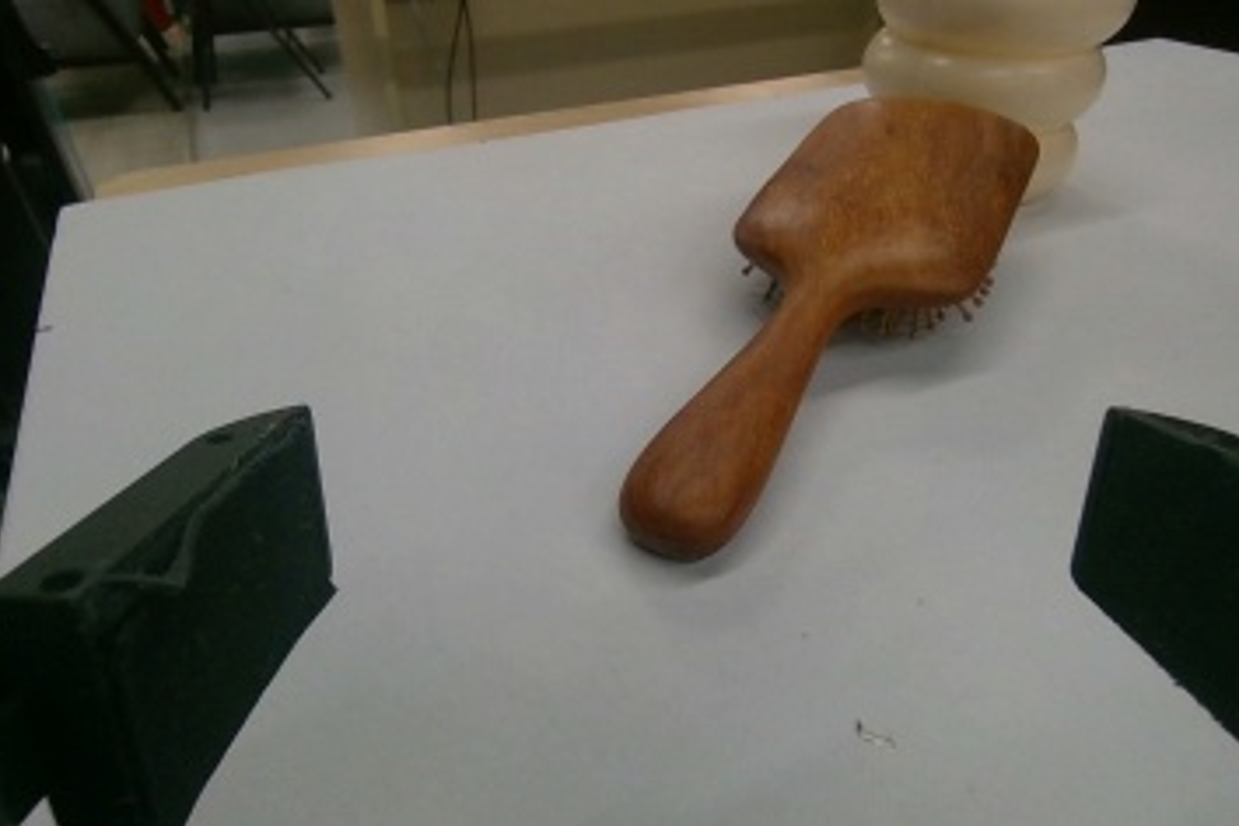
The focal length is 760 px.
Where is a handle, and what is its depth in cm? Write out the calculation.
Position in the image: (698, 474)
Edge pixels: (698, 393), (774, 461)
Size in the image = sqrt((774 - 698)^2 + (461 - 393)^2) = 102 px
Actual size: about 2.6 cm
Distance from the camera = focal length * actual size / size in the image = 760 * 2.6 / 102 = 19.4 cm
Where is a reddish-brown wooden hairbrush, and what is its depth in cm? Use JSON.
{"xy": [873, 225], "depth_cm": 24.2}
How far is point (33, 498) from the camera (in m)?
0.198
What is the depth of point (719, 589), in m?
0.176
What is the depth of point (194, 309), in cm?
27.6
